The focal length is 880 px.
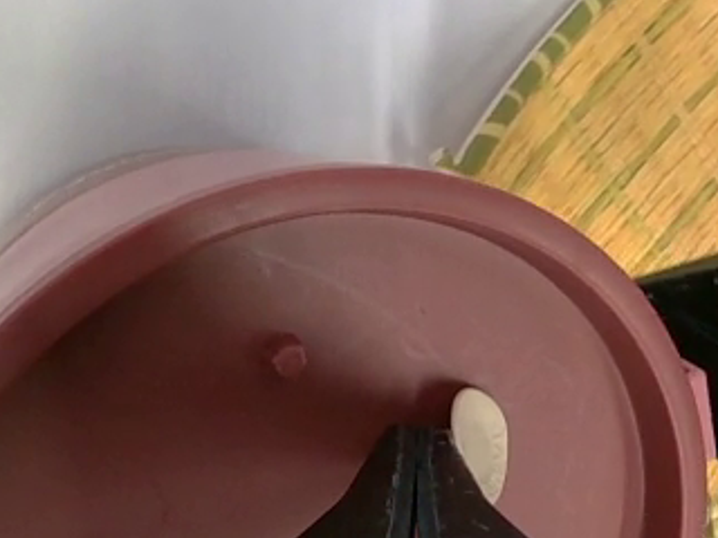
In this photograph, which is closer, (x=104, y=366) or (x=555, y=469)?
(x=104, y=366)

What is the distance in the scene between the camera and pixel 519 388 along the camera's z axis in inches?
5.90

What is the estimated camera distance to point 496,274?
14.4 cm

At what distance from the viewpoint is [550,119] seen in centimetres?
31.4

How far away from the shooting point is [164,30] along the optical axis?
27.4 cm

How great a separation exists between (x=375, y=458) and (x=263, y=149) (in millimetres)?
179

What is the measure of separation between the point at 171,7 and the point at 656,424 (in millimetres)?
195

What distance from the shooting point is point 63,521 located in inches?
5.18

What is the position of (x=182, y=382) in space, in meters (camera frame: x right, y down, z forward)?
(-0.026, 0.017, 0.134)

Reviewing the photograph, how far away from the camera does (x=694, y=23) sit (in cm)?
33.2

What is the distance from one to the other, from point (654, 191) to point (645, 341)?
0.211m

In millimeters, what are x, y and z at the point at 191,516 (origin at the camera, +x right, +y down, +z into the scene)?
(-26, 39, 138)

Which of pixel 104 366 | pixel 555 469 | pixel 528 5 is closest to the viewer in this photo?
pixel 104 366

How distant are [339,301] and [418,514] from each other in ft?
0.143

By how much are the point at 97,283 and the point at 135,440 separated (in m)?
0.027

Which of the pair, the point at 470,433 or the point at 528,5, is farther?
the point at 528,5

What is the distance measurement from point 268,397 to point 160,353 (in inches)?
0.72

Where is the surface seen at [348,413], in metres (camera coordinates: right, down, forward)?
(-0.002, 0.024, 0.143)

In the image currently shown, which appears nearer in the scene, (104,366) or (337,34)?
(104,366)

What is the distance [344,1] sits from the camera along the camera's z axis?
0.291 meters

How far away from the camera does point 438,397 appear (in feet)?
0.481

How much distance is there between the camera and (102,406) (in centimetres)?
13.1

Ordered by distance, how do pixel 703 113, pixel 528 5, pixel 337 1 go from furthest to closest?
pixel 703 113 → pixel 528 5 → pixel 337 1
